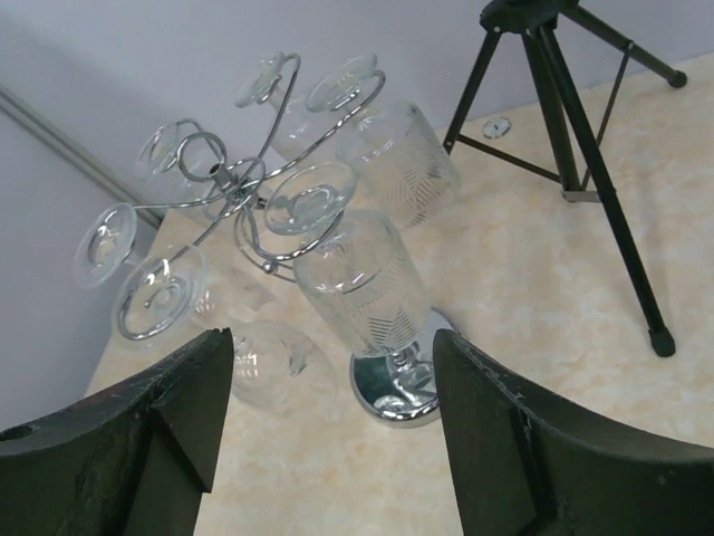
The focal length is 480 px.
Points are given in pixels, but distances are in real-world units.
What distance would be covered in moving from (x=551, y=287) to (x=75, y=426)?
53.0 cm

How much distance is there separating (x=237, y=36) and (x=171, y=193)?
17.64 inches

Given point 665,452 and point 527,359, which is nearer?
point 665,452

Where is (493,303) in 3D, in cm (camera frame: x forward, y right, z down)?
(56.0, 15.7, 4.1)

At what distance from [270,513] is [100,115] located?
0.74 metres

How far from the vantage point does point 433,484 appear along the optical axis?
484 millimetres

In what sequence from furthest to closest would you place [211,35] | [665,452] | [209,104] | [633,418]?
[209,104]
[211,35]
[633,418]
[665,452]

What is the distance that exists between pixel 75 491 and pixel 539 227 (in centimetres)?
58.9

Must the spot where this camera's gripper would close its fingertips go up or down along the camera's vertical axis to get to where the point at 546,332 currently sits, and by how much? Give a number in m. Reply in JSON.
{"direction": "down", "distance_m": 0.046}

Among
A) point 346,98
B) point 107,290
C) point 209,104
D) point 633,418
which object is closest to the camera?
point 346,98

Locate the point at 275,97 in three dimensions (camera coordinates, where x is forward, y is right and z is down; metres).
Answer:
(0.395, -0.068, -0.140)

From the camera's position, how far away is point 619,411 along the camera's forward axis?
441mm

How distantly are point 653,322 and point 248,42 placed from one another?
24.41 inches

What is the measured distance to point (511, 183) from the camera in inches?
25.24

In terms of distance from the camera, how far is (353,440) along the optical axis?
55.1cm

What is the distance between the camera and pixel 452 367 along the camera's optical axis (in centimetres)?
12.5

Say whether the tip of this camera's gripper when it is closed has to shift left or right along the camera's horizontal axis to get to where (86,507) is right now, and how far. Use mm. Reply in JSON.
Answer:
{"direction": "left", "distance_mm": 27}

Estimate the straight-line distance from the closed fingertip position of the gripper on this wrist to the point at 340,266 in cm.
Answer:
12.7

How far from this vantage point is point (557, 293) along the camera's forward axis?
0.53m

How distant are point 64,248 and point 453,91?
77.2 cm

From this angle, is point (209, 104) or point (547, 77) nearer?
point (547, 77)

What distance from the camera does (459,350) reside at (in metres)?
0.12

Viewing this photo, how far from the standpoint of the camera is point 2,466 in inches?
1.83

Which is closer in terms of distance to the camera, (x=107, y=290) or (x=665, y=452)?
(x=665, y=452)

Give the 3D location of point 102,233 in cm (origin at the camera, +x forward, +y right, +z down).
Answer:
(35.3, -19.1, -2.5)

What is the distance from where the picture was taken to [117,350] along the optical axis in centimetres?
87.2

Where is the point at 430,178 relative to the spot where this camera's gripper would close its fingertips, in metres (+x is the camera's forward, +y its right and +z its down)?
(0.193, 0.060, -0.085)
